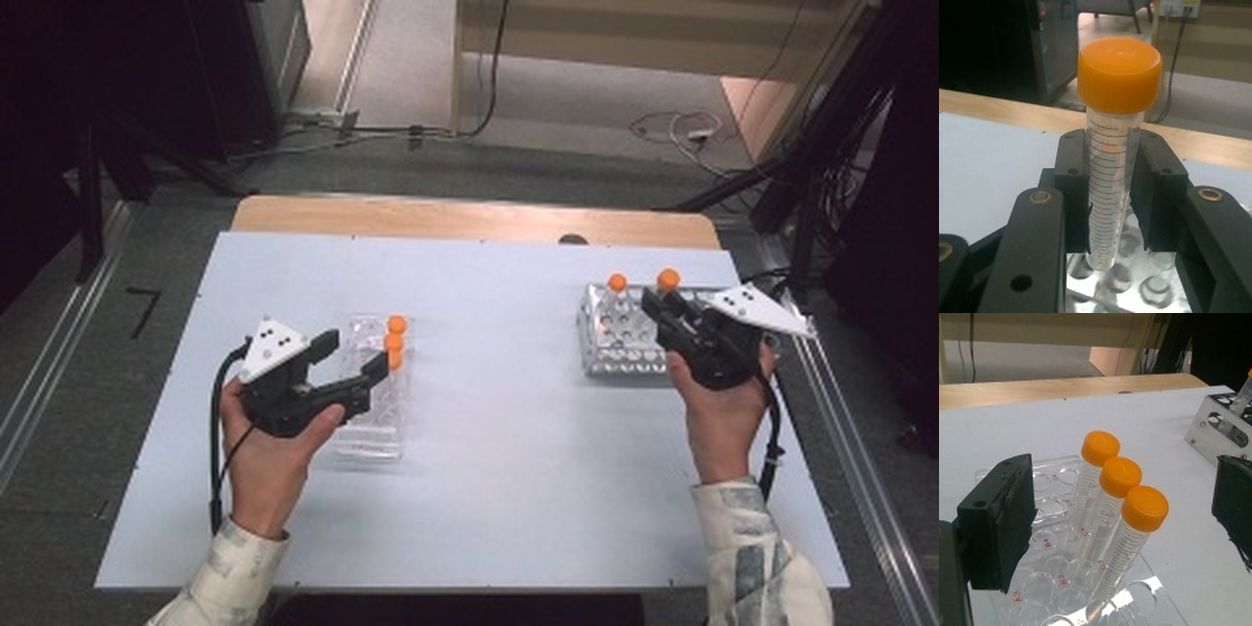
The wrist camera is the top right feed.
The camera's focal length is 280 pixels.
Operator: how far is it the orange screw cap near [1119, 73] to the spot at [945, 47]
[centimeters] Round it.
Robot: 147 cm.
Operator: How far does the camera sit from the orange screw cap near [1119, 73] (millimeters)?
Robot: 59 mm.
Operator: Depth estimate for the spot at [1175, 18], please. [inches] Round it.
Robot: 50 in.
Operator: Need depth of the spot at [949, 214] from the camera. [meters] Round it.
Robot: 0.30 m.
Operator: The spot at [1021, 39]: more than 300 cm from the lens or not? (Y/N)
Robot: N.
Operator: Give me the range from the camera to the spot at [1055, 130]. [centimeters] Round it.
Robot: 46 cm.
